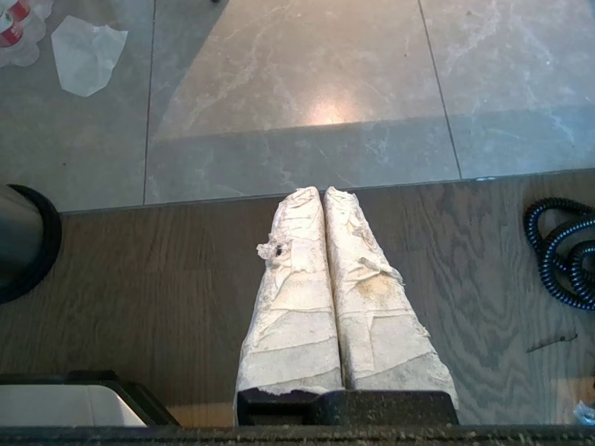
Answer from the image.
Comparing the spot at (562, 65) and the wood-look floor near (447, 279), the more distant object is the spot at (562, 65).
The wood-look floor near (447, 279) lies at a distance from the spot at (522, 174) of about 25.9 cm.
A straight line from the spot at (74, 367) to the spot at (106, 405) would be 31.6 cm long.
The spot at (522, 174) sits 77.0 cm from the camera.
From where the picture was taken, the spot at (87, 51) is about 89.0 cm away.
From the spot at (562, 65) to the spot at (87, 51) it is 103.7 cm.
Between the spot at (254, 259) and the spot at (106, 405), the one closer to the camera is the spot at (106, 405).
In the real scene, the spot at (254, 259) and the spot at (202, 222) are separated by 12.5 cm, point to point.
